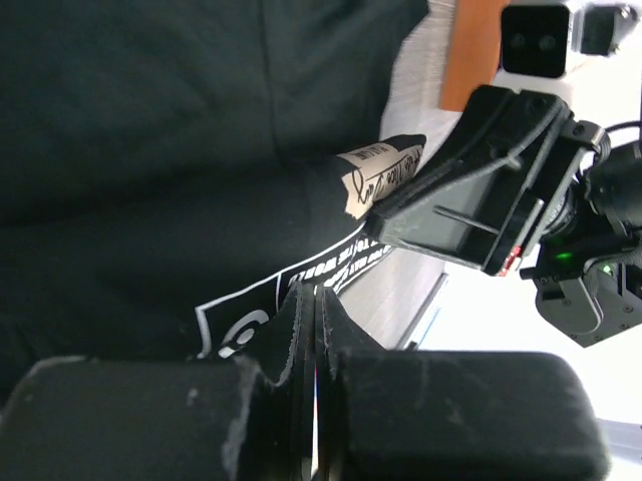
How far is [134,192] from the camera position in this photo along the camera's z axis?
0.116 m

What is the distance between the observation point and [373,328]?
430 millimetres

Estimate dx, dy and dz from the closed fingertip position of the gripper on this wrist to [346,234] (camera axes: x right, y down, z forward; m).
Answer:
(0.015, -0.022, 0.032)

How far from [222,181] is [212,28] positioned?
0.160ft

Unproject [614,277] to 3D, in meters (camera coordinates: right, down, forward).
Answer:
(0.217, 0.026, 0.289)

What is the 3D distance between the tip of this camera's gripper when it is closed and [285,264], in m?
0.015

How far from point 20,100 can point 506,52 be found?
0.855ft

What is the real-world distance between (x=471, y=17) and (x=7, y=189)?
41.0 cm

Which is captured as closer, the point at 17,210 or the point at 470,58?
the point at 17,210

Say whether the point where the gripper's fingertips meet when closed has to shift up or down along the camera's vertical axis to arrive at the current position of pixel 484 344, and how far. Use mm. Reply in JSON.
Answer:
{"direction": "down", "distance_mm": 191}

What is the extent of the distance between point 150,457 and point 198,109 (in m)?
0.115

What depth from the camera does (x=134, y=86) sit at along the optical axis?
4.03 inches

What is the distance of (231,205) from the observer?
12.8cm

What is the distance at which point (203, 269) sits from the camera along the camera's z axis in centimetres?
11.9

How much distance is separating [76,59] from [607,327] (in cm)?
35.3

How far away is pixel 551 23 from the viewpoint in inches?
8.57

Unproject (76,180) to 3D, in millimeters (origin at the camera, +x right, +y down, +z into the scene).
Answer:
(-63, -16, 101)

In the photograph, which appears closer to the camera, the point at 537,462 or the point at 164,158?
the point at 537,462

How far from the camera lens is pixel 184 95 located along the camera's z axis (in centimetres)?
11.8

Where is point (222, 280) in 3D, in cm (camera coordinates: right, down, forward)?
(-3.2, 1.2, 12.5)

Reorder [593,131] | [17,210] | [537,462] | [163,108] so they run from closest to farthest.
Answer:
[537,462]
[17,210]
[163,108]
[593,131]

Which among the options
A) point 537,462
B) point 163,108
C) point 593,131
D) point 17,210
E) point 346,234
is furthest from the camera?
point 593,131

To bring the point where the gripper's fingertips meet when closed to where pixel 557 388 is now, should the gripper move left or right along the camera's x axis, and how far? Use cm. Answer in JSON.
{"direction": "right", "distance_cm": 2.3}

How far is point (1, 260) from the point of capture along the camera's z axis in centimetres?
8.7

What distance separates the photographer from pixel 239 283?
0.131 m

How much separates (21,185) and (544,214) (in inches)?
9.22

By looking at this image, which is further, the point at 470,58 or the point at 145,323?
the point at 470,58
